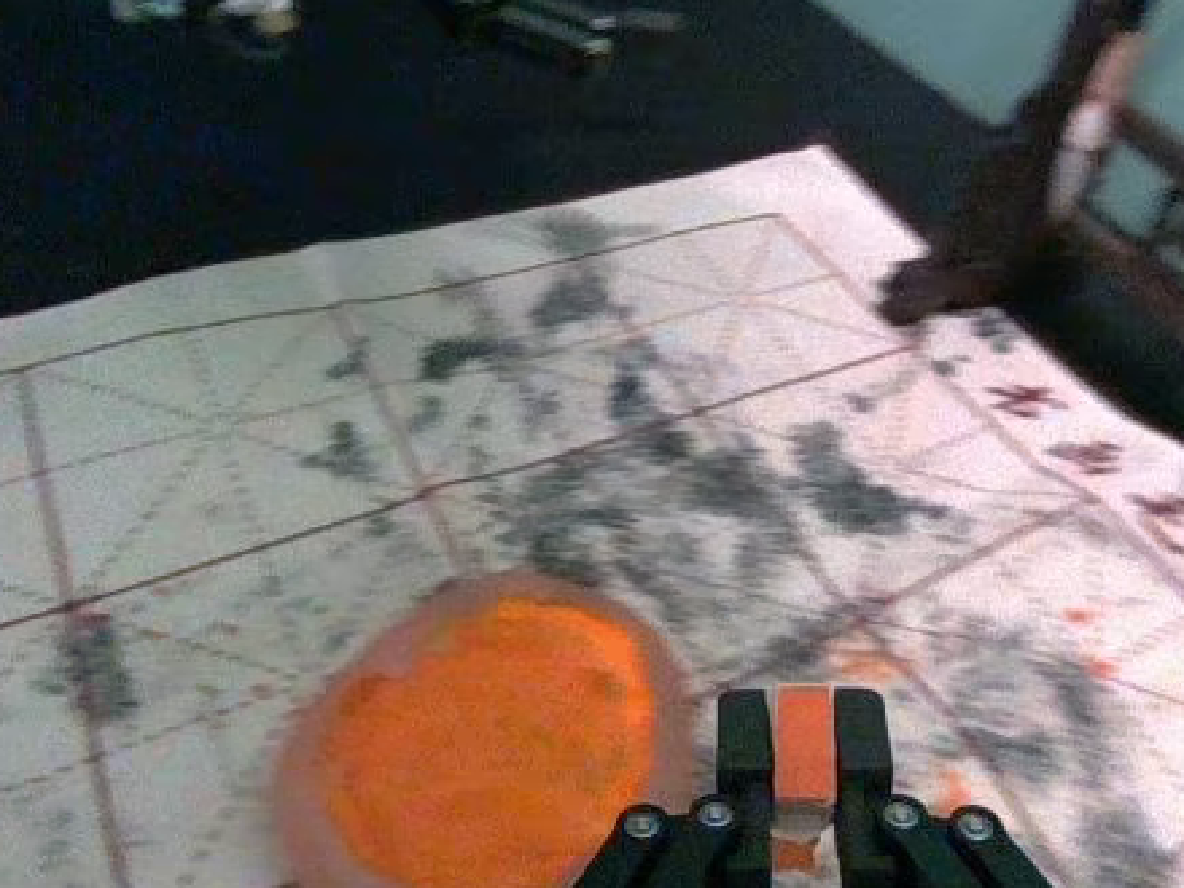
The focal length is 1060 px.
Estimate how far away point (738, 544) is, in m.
0.334
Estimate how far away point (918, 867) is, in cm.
12.6
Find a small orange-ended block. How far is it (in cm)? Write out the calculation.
Position in the image: (805, 784)
Edge pixels: (805, 687), (805, 838)
Apparent span = 838 − 687 = 151 px
Actual span ≈ 2.1 cm
Distance from the camera = focal length × actual span ÷ apparent span = 1060 × 2.1 ÷ 151 = 14.7 cm
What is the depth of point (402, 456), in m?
0.340
